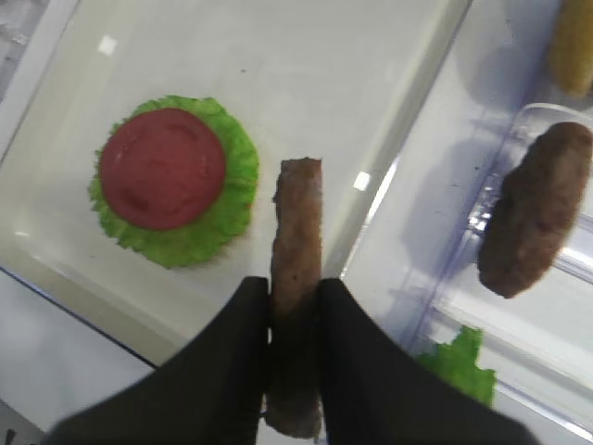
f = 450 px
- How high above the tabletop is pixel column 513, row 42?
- ~0.0 cm.
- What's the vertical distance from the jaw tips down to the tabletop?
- ~17.8 cm.
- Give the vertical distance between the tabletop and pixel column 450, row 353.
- ~6.4 cm.
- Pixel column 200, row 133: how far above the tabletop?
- ~2.5 cm.
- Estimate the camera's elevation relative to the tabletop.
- ~30.1 cm.
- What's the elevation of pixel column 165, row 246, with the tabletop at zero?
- ~2.2 cm.
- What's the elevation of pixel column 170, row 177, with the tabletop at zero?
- ~2.7 cm.
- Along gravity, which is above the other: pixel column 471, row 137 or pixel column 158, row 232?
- Pixel column 158, row 232.
